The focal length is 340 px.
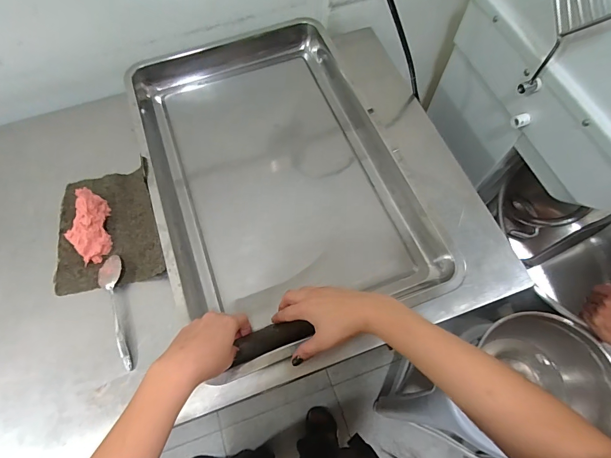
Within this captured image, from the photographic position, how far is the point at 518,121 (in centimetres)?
65.1

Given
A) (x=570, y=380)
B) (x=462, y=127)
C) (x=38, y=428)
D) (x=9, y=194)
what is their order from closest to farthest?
(x=38, y=428)
(x=9, y=194)
(x=570, y=380)
(x=462, y=127)

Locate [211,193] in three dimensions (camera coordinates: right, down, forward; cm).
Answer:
(-16.3, -6.2, 59.2)

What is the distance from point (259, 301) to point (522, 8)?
657 millimetres

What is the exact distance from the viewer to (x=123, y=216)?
0.560m

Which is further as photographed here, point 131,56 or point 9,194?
point 131,56

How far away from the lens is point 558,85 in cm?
57.1

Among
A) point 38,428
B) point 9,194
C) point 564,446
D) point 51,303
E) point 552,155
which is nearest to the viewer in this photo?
point 564,446

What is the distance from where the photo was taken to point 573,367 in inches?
27.75

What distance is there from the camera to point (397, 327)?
35.7 centimetres

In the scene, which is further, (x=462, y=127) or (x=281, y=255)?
(x=462, y=127)

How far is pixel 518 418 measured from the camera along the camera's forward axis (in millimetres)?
285

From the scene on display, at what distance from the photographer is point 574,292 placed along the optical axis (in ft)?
3.344

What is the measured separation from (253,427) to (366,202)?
953 mm

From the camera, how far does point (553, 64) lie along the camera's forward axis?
570 mm

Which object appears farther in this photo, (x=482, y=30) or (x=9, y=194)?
(x=482, y=30)

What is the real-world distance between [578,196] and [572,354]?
1.057ft

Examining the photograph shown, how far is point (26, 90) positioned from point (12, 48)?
9.0cm

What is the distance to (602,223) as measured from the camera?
762 millimetres

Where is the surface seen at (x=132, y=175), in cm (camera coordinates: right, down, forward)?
(-29.8, -9.2, 58.9)

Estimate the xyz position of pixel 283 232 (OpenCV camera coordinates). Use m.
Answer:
(-0.036, 0.005, 0.558)

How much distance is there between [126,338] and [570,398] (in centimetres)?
86.1

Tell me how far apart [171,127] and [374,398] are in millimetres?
1026
